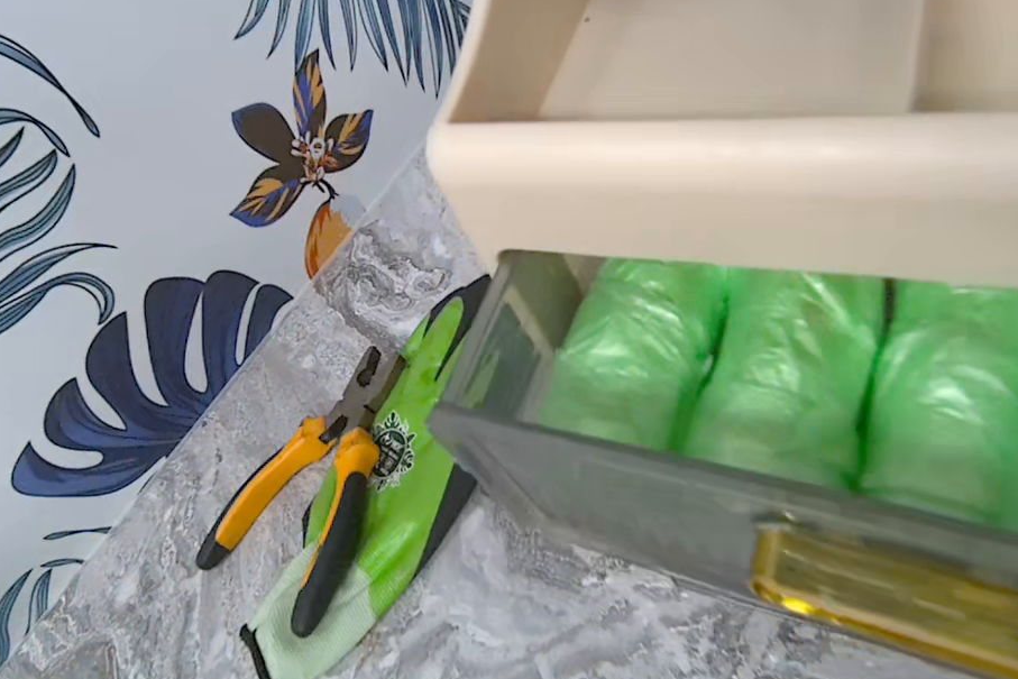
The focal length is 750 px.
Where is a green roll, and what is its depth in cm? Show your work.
Location: (777, 419)
Edges: (717, 356), (869, 385)
Span in pixels = √((869 − 717)² + (385 − 356)²) = 155 px
True span ≈ 3.2 cm
Distance = focal length × true span ÷ span in pixels = 750 × 3.2 ÷ 155 = 15.5 cm
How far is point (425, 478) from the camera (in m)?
0.41
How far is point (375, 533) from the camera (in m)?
0.40
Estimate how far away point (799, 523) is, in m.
0.13
